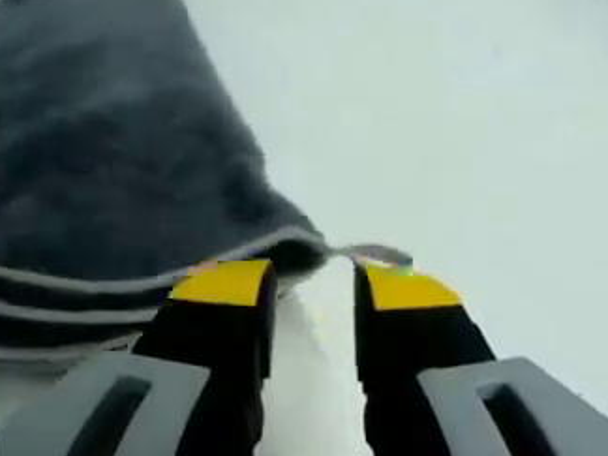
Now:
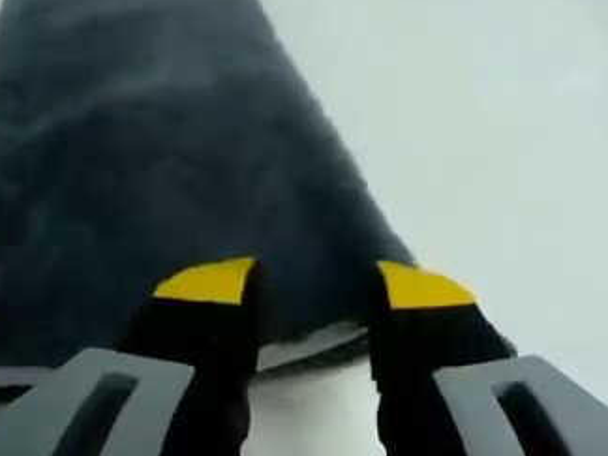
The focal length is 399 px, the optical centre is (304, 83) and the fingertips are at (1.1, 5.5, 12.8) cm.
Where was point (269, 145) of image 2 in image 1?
[193, 148]
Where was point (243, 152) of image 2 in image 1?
[170, 154]
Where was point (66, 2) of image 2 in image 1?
[31, 42]
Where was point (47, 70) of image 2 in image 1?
[17, 99]
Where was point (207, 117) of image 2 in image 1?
[142, 125]
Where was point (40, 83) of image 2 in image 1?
[11, 110]
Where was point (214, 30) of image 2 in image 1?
[153, 55]
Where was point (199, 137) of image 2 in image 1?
[136, 142]
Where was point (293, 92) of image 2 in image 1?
[216, 105]
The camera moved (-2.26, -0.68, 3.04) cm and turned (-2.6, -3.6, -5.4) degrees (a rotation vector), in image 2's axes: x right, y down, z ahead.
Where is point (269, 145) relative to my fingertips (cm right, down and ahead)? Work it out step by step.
In image 1: (193, 148)
Lens distortion: too large to triangulate
Estimated depth ≈ 16.4 cm
Right of the camera = (x - centre x) * depth / focal length = (269 - 304) * 16.4 / 399 = -1.4 cm
Down from the camera = (y - centre y) * depth / focal length = (145 - 83) * 16.4 / 399 = 2.5 cm
From the fingertips = (right, down, depth) - fingertips = (-1.4, 2.5, 16.4) - (1.1, 5.5, 12.8) = (-2.5, -3.0, 3.6) cm
Between the fingers? no
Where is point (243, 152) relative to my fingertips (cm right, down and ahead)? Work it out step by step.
In image 1: (170, 154)
Lens distortion: too large to triangulate
Estimated depth ≈ 15.9 cm
Right of the camera = (x - centre x) * depth / focal length = (243 - 304) * 15.9 / 399 = -2.4 cm
Down from the camera = (y - centre y) * depth / focal length = (152 - 83) * 15.9 / 399 = 2.7 cm
From the fingertips = (right, down, depth) - fingertips = (-2.4, 2.7, 15.9) - (1.1, 5.5, 12.8) = (-3.5, -2.8, 3.1) cm
Between the fingers? no
